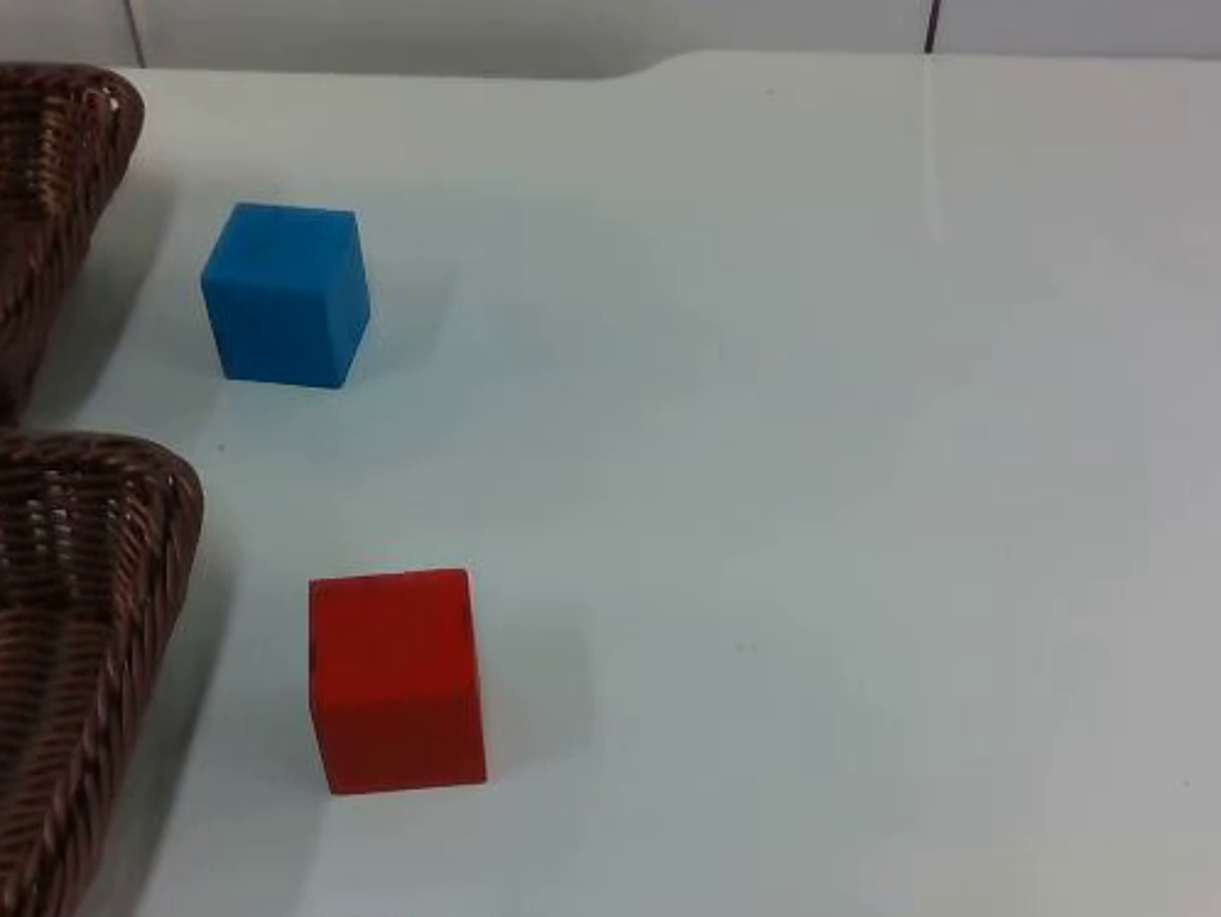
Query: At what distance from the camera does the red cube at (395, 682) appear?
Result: roughly 17.0 in
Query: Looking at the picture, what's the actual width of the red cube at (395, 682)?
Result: roughly 1.9 in
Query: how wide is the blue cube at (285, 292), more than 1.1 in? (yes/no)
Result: yes
